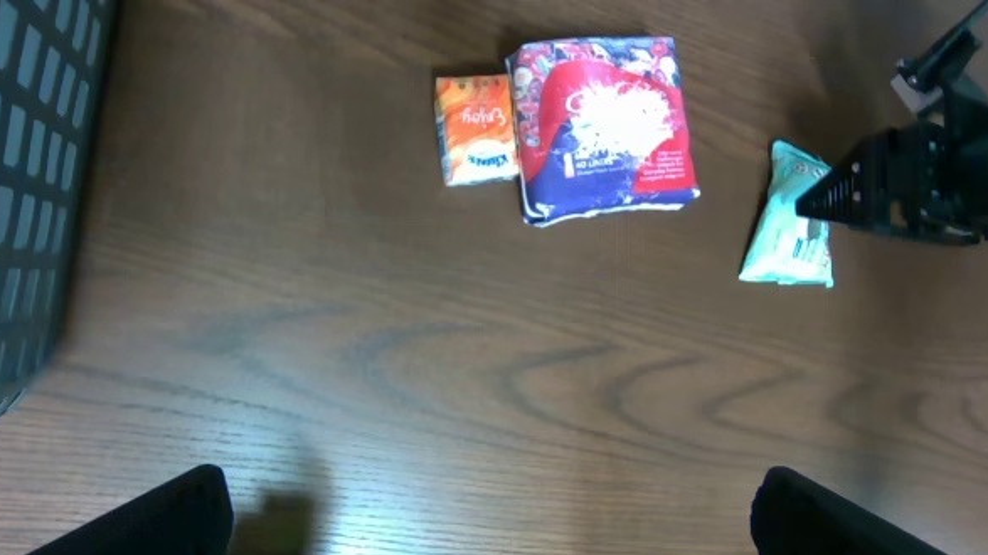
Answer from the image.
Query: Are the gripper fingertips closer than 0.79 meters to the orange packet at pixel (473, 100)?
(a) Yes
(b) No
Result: (a) Yes
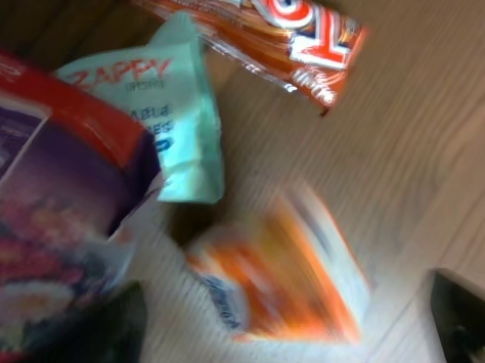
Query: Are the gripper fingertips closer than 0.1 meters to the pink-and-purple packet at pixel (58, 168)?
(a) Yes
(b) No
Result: (a) Yes
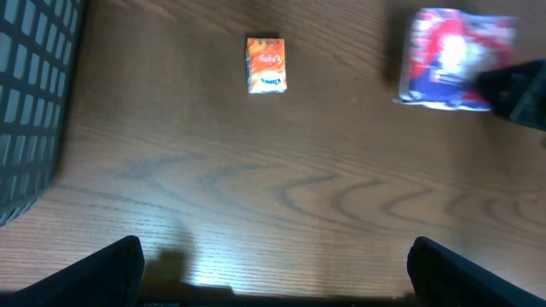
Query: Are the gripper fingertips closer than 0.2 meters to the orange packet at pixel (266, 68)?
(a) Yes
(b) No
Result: (b) No
